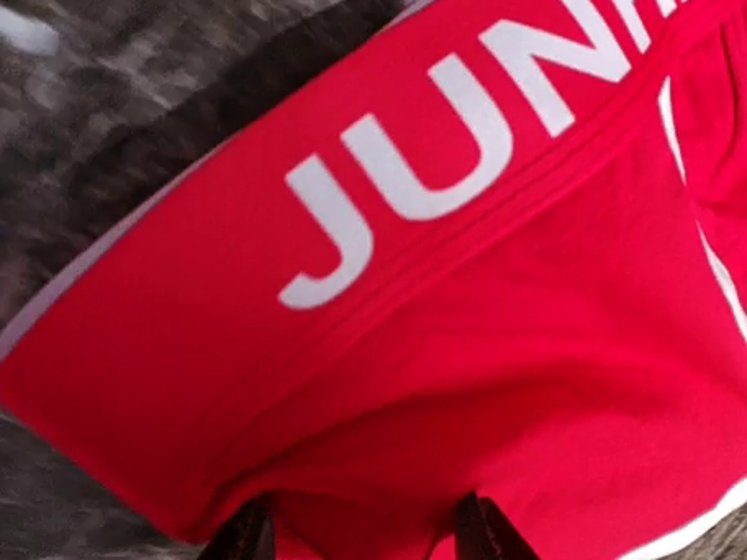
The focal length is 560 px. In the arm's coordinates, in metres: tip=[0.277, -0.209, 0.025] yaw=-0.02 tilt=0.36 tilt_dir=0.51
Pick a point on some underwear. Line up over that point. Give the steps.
Underwear: at (547, 259)
Going straight down, the gripper lands at: (366, 526)
Error right in the picture ~ 0.033 m
Error up in the picture ~ 0.047 m
Picture right, in the arm's axes = (cos(yaw), sin(yaw)) = (cos(-0.02), sin(-0.02)) = (1.000, -0.020)
Picture up, in the arm's axes = (-sin(yaw), cos(yaw)) = (0.020, 1.000)
Move = error right * picture right + error up * picture up = 0.033 * (1.000, -0.020) + 0.047 * (0.020, 1.000) = (0.034, 0.046) m
New position = tip + move = (0.277, -0.209) + (0.034, 0.046) = (0.311, -0.163) m
Length of the move = sqrt(0.034**2 + 0.046**2) = 0.057 m
Lined up before moving (within 0.02 m)? 0.057 >= 0.02, so no
